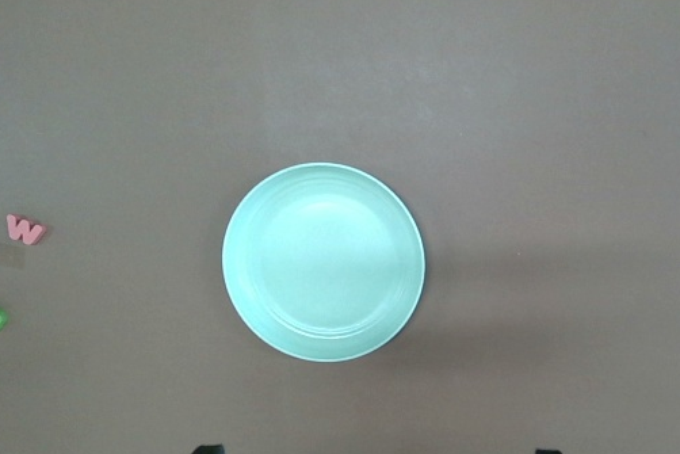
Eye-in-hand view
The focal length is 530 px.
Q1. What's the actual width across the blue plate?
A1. 19.9 centimetres

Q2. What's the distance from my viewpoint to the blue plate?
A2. 53.3 centimetres

